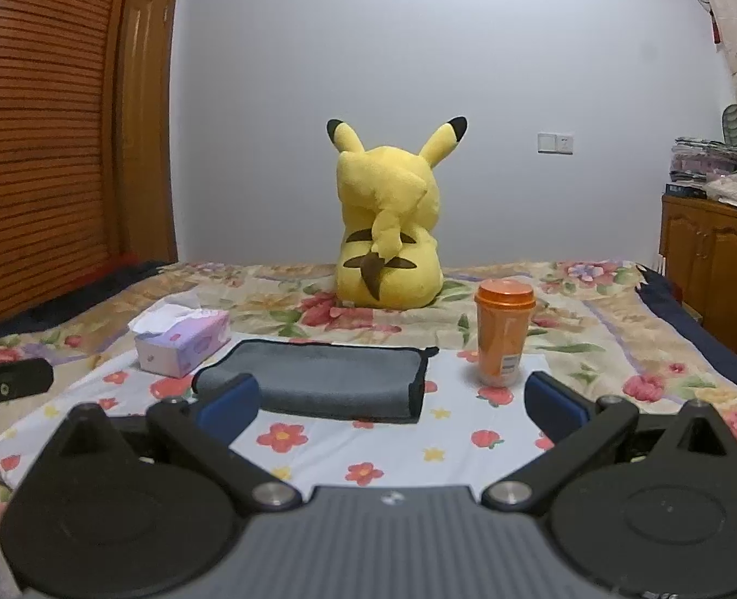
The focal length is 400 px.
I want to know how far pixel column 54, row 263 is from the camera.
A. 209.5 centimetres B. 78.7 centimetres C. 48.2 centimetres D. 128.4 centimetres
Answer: B
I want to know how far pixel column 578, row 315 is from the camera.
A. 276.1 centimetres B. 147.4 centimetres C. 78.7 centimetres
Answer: C
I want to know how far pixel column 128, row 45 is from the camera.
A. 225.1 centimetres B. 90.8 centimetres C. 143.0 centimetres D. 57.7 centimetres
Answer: C
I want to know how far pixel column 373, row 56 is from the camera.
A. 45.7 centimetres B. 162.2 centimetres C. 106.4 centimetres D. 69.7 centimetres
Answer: B
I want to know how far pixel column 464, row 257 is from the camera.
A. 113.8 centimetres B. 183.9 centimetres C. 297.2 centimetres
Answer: B
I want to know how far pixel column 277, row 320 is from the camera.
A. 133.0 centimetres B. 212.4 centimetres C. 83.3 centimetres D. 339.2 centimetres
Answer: C
